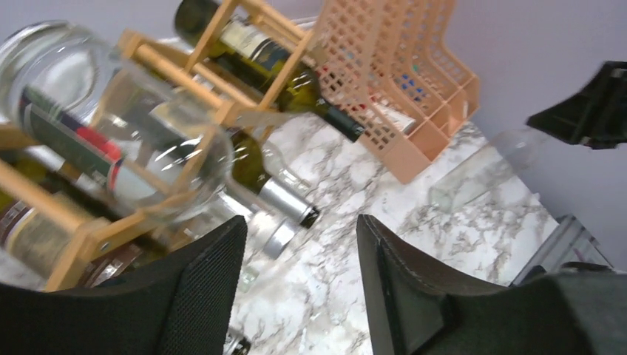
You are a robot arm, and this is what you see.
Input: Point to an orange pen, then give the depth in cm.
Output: This image doesn't seem to have an orange pen in it.
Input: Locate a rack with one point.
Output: (222, 111)
